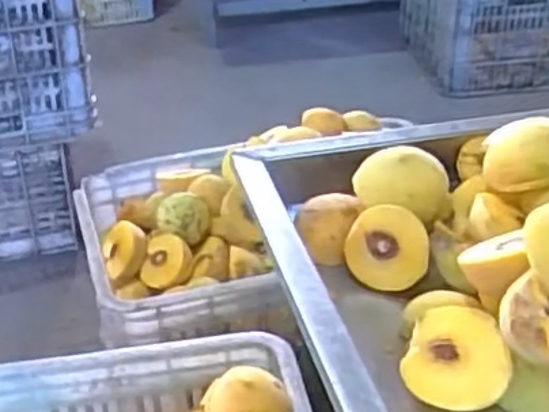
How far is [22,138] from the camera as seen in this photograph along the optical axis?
1288 millimetres

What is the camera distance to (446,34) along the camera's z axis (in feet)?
6.817

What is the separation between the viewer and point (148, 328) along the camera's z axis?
91.0cm

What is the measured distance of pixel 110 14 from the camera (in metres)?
2.656

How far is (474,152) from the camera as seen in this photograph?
819 mm

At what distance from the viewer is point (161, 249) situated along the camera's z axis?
102.6 cm

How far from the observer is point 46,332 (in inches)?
50.52

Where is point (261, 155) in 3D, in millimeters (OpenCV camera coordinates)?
(-13, -49, 796)

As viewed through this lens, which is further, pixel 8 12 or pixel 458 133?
pixel 8 12

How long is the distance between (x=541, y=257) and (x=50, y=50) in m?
0.926

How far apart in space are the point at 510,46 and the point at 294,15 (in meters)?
0.781

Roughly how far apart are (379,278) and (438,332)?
111 millimetres

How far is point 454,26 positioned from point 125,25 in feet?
3.692

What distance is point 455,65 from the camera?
206.6 centimetres

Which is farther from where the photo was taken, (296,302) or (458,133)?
(458,133)

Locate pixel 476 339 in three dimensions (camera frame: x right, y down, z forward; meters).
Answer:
(0.136, 0.091, 0.558)

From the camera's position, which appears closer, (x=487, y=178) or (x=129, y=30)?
(x=487, y=178)

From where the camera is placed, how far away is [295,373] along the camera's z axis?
782mm

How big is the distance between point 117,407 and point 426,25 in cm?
164.4

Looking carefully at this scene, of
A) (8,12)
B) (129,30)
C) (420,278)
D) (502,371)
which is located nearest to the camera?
(502,371)

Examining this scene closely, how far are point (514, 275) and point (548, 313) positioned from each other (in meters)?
0.047

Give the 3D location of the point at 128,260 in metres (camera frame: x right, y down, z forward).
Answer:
(-0.190, 0.071, 1.030)

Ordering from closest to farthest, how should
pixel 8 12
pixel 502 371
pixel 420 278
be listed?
pixel 502 371
pixel 420 278
pixel 8 12
